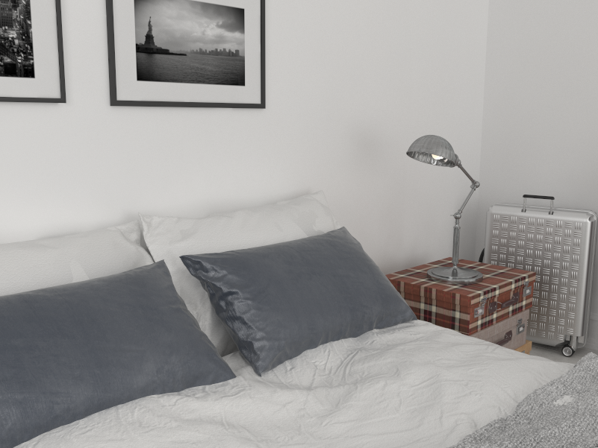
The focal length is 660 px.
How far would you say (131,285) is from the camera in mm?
1926

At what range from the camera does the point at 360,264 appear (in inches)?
98.6

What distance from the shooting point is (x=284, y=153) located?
9.71 feet

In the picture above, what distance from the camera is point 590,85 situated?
12.0 ft

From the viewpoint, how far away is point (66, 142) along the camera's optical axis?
2.24m

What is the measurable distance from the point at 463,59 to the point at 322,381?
8.40 feet

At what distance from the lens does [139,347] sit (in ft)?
5.80

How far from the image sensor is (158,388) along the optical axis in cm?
177

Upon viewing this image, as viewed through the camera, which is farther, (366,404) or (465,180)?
(465,180)

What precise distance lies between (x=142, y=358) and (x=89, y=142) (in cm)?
89

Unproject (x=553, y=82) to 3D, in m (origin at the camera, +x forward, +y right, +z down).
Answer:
(3.82, 1.48, -0.83)

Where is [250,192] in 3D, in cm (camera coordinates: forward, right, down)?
(284, -21, -13)

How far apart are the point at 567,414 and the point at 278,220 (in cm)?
129

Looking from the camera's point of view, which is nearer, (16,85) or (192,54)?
(16,85)

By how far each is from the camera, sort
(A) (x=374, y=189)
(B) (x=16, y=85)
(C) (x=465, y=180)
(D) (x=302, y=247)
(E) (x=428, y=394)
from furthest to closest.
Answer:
(C) (x=465, y=180) > (A) (x=374, y=189) > (D) (x=302, y=247) > (B) (x=16, y=85) > (E) (x=428, y=394)

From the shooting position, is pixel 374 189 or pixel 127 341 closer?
pixel 127 341

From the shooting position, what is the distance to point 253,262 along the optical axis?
2235 millimetres

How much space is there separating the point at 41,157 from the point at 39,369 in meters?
0.85

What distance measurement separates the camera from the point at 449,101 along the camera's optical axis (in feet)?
12.7

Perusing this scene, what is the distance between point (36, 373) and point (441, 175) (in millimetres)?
2819

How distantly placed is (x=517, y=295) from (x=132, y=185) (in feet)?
6.32

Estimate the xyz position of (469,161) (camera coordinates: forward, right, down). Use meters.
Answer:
(4.11, 1.06, -0.39)

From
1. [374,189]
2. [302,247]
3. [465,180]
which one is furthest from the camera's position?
[465,180]
